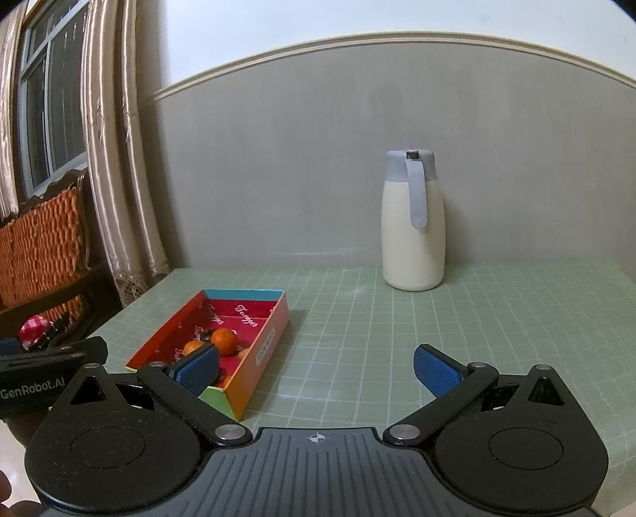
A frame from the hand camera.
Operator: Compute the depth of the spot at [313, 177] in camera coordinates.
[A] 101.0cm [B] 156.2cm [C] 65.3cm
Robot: [C] 65.3cm
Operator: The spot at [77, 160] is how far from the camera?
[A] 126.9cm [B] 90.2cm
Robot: [B] 90.2cm
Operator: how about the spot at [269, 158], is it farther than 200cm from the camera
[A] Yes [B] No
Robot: [B] No
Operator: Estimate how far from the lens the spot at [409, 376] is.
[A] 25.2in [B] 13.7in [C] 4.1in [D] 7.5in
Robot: [B] 13.7in
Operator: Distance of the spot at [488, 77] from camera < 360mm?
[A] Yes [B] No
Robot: [B] No
